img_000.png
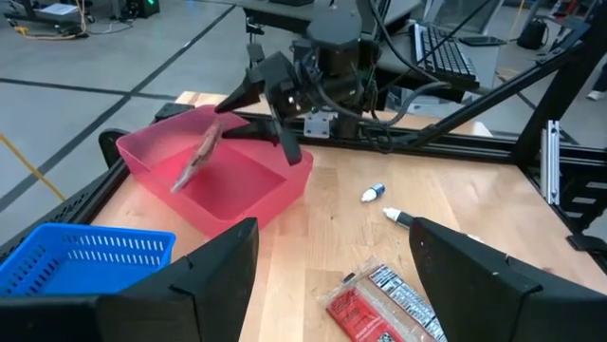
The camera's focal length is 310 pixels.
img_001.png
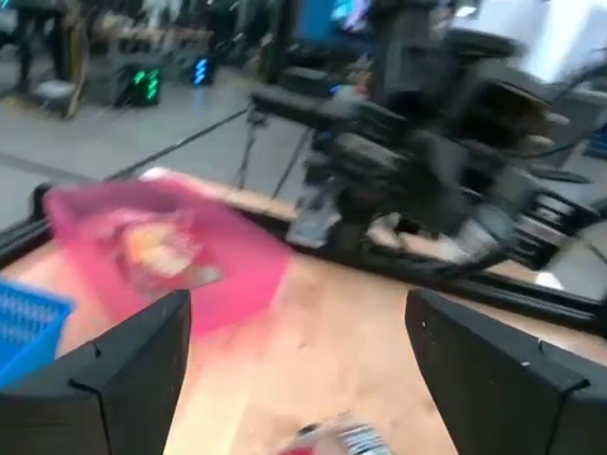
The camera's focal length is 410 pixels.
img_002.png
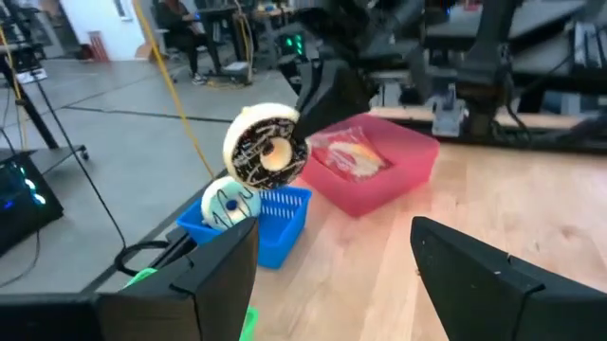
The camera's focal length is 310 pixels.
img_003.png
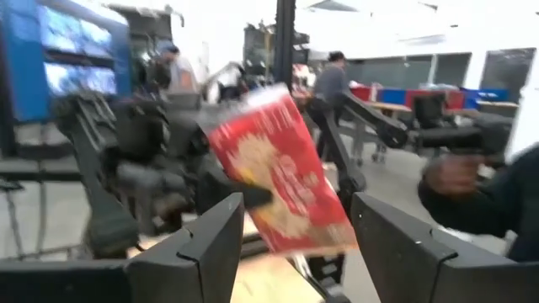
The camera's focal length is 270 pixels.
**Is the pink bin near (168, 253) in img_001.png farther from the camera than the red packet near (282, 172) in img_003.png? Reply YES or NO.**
YES

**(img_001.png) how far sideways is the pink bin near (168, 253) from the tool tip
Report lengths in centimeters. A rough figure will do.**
Left 12 centimeters

